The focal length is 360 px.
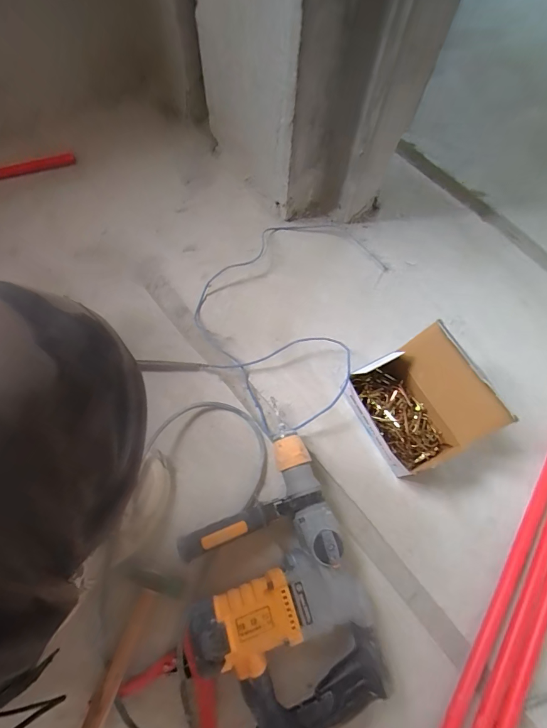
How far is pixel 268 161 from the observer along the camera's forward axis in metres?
0.745

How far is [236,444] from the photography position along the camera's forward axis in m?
0.620

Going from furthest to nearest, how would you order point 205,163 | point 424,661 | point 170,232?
point 205,163 → point 170,232 → point 424,661

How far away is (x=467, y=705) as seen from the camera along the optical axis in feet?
1.629

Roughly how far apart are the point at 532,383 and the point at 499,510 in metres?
0.234

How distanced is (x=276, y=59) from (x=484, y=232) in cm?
56.1

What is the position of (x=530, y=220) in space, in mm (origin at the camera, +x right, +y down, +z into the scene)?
(603, -338, 843)

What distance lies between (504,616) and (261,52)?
0.969 m

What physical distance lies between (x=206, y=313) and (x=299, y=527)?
1.420 ft

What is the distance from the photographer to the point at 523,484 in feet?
1.977

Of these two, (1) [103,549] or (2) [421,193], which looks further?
(2) [421,193]

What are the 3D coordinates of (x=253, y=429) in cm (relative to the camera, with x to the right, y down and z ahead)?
(-3.5, 11.5, 63.0)

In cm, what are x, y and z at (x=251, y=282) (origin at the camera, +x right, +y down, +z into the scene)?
(-4.5, -16.4, 72.5)

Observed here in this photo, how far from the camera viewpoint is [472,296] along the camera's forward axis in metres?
0.737

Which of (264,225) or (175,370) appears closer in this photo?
(175,370)

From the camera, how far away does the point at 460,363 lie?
0.526 m

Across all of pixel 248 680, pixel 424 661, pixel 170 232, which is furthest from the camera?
pixel 170 232

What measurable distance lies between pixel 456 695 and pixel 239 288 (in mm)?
730

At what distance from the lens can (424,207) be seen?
814 millimetres

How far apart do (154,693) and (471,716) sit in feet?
1.429

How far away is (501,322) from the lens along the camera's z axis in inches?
27.84

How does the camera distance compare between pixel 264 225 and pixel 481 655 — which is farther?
pixel 264 225

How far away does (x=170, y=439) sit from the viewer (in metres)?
0.634
